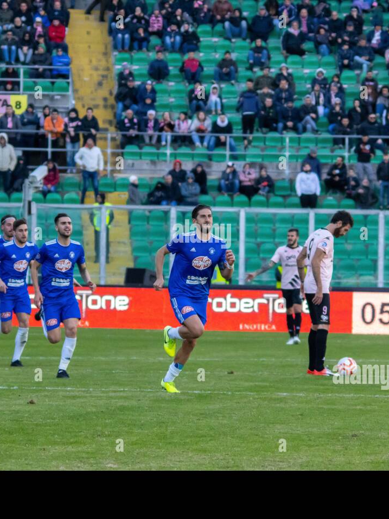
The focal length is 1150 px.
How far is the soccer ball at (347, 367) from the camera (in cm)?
1601.6
